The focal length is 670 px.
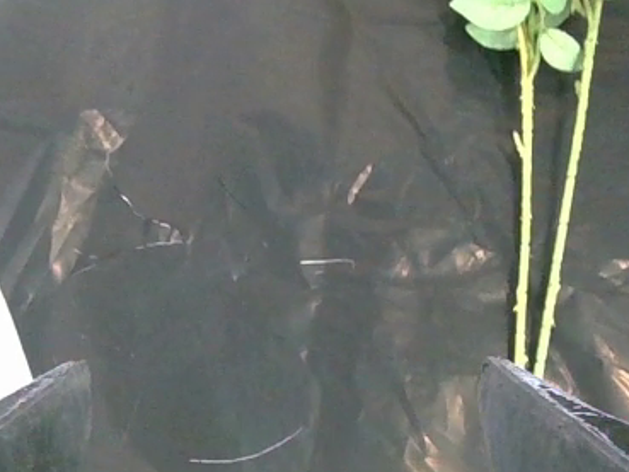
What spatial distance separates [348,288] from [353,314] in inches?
0.57

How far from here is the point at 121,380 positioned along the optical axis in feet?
1.146

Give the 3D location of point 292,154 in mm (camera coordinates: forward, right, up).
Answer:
(393, -13, 47)

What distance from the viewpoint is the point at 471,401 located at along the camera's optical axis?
334mm

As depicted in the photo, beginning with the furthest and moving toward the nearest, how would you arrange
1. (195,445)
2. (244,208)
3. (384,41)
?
(384,41)
(244,208)
(195,445)

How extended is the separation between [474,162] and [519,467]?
0.918 feet

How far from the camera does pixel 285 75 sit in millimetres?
412

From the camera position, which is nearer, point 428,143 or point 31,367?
point 31,367

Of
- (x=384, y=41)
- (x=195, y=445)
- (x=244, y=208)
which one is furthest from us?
(x=384, y=41)

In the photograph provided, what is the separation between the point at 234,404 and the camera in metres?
0.340

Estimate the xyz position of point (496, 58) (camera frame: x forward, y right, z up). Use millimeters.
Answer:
(408, 108, 104)

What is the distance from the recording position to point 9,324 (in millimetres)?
366

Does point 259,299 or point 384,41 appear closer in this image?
point 259,299

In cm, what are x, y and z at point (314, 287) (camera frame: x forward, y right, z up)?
(36.2, 0.0, -2.8)

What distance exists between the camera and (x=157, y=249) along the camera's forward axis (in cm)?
37.7

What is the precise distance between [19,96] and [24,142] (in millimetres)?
30

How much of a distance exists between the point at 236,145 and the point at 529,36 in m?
0.178

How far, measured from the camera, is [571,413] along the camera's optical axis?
10.9cm

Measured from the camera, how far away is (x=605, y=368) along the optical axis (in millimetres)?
336

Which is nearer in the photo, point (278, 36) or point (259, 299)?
point (259, 299)

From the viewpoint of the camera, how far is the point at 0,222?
0.385m

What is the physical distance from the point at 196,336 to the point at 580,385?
200 millimetres
